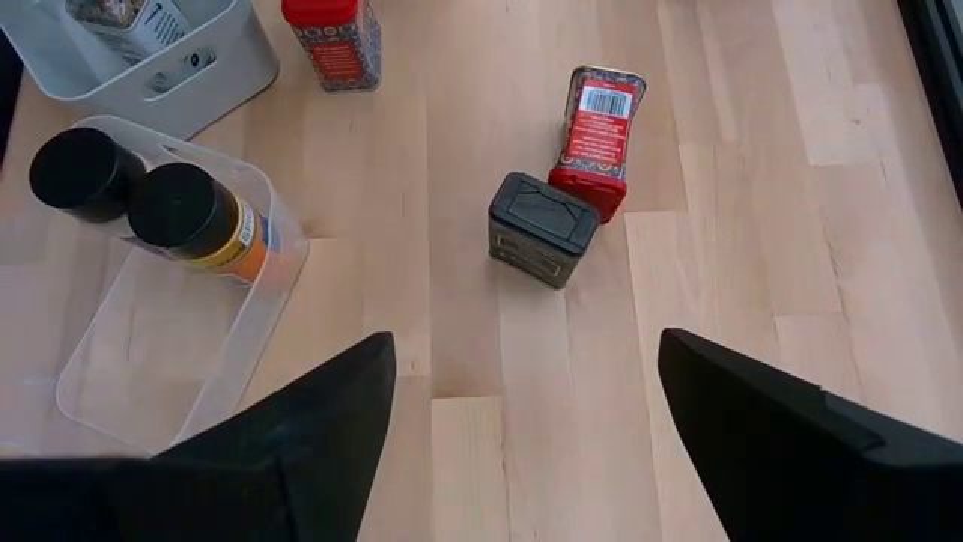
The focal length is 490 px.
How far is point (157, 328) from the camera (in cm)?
33.9
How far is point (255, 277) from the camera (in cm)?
30.5
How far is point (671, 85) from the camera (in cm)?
37.9
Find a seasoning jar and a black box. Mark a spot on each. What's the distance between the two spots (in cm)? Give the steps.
Seasoning jar: pixel (191, 219), depth ~ 23.7 cm
Black box: pixel (543, 223), depth ~ 26.8 cm
Offset across the image ~ 17.6 cm
Depth offset = 26.8 - 23.7 = 3.1 cm
Straight-line distance = sqrt(offset across the image**2 + depth offset**2) = sqrt(17.6**2 + 3.1**2) = 17.9 cm
